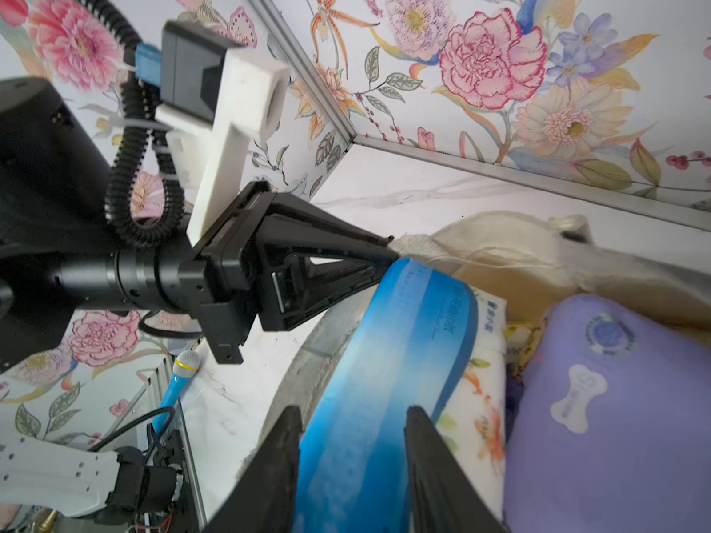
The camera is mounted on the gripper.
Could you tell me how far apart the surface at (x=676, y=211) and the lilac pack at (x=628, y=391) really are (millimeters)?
384 millimeters.

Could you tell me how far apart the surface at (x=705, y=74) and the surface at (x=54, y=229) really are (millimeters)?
488 millimeters.

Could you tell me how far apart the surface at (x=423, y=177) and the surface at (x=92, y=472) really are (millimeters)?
683 millimeters.

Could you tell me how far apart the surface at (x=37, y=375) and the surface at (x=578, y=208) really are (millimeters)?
1057 millimeters.

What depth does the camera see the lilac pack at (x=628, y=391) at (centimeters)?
11 centimeters.

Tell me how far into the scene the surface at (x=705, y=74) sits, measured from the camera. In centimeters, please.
26 centimeters.

